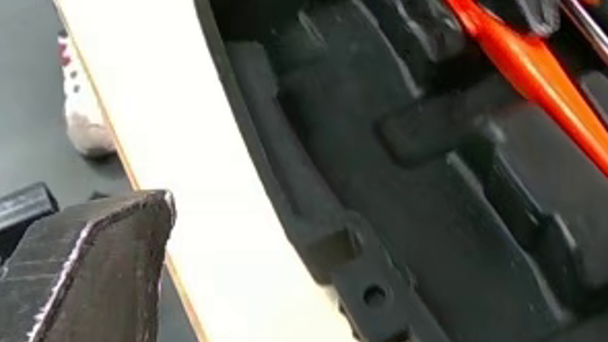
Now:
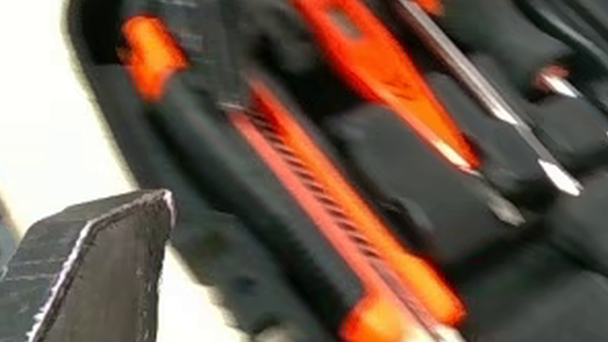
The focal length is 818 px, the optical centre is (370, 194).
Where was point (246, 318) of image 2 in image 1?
[374, 332]
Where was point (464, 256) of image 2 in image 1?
out of view
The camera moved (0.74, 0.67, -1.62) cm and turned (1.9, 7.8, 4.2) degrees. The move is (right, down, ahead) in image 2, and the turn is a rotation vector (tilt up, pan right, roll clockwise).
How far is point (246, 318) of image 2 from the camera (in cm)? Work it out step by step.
Same point in image 1: (374, 332)
Lens distortion: small
Without the rotation = (374, 332) rotated by (-1.9, -7.8, -4.2) degrees = (273, 365)
Disparity in y = 365 - 318 = 47 px
Pixels from centre = 365 - 194 = 171 px
Depth = (focal length × move down - pixels from centre × move ahead) / disparity = (818 × 0.67 - 171 × (-1.62)) / 47 = (548.06 - (-277.02)) / 47 = 825.08 / 47 = 17.6 cm
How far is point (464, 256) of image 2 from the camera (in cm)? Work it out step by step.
Same point in image 1: out of view, so can't triangulate
Depth ≈ 20.8 cm
